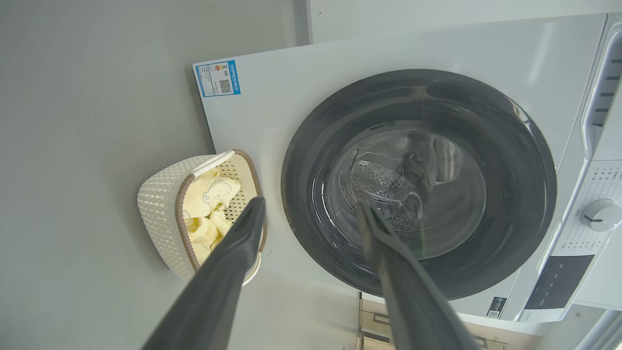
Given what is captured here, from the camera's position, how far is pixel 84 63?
1.151 feet

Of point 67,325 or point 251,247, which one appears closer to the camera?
point 251,247

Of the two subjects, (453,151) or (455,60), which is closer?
(455,60)

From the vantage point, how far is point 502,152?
0.369 meters

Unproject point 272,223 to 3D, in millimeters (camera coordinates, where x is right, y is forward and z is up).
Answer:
(-96, 622, -140)

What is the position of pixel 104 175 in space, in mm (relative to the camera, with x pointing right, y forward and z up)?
(-343, 389, -9)

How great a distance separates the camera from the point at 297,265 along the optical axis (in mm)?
662

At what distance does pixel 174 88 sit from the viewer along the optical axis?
0.506 meters

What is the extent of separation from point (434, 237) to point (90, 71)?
683mm

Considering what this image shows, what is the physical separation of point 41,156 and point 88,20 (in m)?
0.219

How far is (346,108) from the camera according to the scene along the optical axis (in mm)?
413

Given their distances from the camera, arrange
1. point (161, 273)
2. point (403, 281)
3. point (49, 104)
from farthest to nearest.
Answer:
point (161, 273), point (49, 104), point (403, 281)

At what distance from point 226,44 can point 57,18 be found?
1.241ft

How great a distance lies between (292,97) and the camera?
18.28 inches

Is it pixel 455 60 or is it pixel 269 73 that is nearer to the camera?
pixel 455 60

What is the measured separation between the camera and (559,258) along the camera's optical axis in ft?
1.387

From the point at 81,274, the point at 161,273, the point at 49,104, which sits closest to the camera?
the point at 49,104

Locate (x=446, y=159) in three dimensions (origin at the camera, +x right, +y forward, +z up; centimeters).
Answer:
(25.0, 43.6, 1.8)

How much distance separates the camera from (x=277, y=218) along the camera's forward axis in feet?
2.017

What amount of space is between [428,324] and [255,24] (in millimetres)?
899

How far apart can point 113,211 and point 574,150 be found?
2.494 feet

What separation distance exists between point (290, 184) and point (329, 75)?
230 mm

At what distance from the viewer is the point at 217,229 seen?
1.772 feet
